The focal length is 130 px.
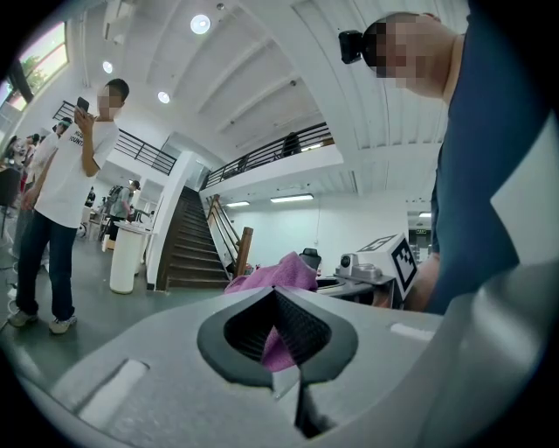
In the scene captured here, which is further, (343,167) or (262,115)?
(262,115)

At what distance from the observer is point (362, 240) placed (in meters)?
2.440

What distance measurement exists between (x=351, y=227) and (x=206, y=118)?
7457 millimetres

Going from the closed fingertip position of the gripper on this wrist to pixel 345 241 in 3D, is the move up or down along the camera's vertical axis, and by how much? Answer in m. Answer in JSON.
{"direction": "down", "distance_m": 0.353}

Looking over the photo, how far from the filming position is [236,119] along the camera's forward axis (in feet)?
16.264

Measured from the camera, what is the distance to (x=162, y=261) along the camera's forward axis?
1.394 meters

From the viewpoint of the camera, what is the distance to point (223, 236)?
10.411ft

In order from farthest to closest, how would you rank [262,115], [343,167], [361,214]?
[262,115]
[361,214]
[343,167]

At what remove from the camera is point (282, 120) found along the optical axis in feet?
15.782

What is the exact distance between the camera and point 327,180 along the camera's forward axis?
8.899 feet

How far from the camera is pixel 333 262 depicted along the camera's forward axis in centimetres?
265.8

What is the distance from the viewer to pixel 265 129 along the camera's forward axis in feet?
17.812

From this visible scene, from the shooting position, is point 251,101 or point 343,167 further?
point 251,101

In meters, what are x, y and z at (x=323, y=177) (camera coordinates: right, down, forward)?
(0.983, -0.949, 2.615)

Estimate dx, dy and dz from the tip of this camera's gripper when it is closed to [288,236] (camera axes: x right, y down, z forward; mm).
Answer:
(309, 338, 3417)

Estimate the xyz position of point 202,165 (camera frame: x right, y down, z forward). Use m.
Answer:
(-4.379, -3.310, 6.812)

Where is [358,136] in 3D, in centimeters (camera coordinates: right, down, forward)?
(114.6, -121.0, 148.8)

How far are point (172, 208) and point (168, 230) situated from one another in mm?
303

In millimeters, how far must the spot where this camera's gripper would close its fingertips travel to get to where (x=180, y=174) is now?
2279

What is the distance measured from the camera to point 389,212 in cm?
224.8

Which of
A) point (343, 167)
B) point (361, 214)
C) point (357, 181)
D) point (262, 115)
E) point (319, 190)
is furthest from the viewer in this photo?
point (262, 115)

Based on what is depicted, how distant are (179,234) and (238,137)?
5825 millimetres

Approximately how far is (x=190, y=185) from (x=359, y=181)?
7.619 metres

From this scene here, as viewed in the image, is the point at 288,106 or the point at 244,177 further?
the point at 288,106

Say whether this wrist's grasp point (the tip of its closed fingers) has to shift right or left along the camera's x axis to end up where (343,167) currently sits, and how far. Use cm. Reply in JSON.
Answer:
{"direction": "right", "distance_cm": 107.2}

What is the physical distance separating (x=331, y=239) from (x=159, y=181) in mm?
6125

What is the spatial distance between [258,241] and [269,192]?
61.39 inches
